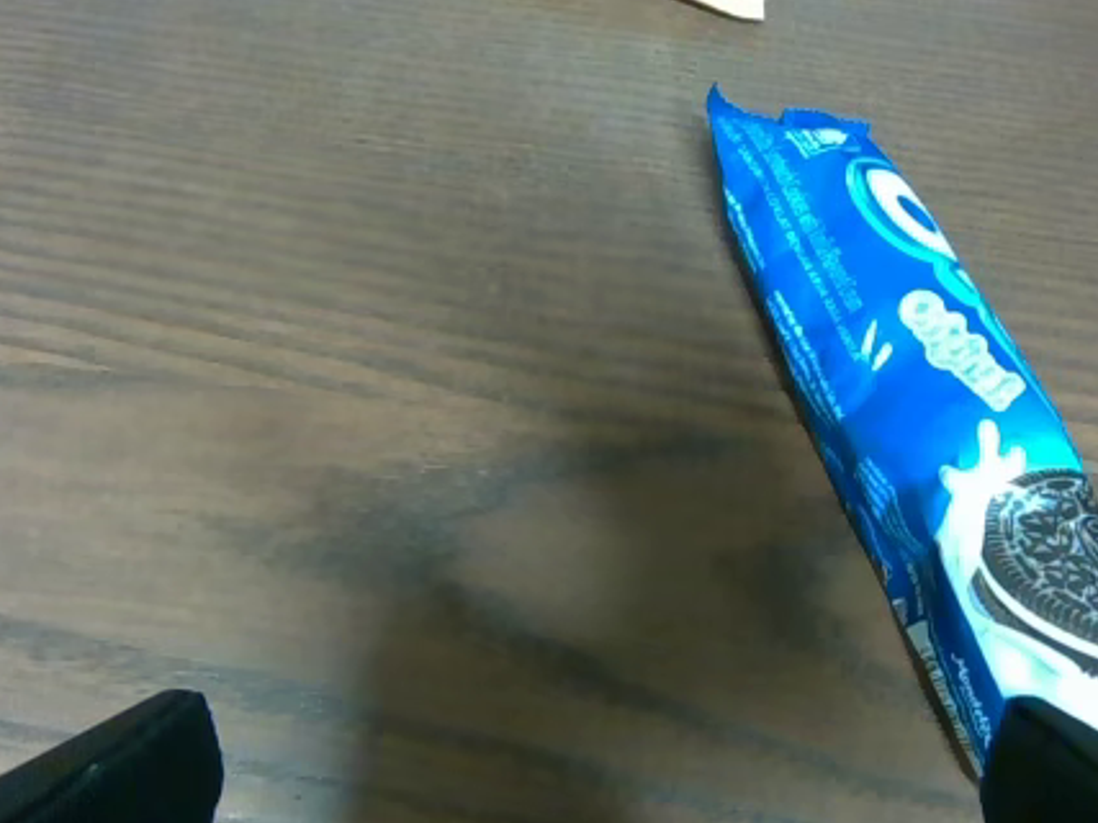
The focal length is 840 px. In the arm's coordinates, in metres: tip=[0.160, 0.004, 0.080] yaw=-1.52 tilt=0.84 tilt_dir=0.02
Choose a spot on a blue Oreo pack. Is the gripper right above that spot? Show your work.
Blue Oreo pack: at (1027, 618)
Spot straight below the gripper: (570, 759)
Offset right in the image ~ 0.084 m
Offset up in the image ~ 0.025 m
Image right, in the arm's axes = (cos(yaw), sin(yaw)) = (cos(-1.52), sin(-1.52)) = (0.051, -0.999)
Image up, in the arm's axes = (-sin(yaw), cos(yaw)) = (0.999, 0.051)
Move = offset right * image right + offset up * image up = 0.084 * (0.051, -0.999) + 0.025 * (0.999, 0.051) = (0.029, -0.083) m
Target = tip + move = (0.160, 0.004) + (0.029, -0.083) = (0.189, -0.079) m
Length of the move = sqrt(0.029**2 + (-0.083)**2) = 0.088 m
Lined up (within 0.02 m)? 0.088 >= 0.02, so no
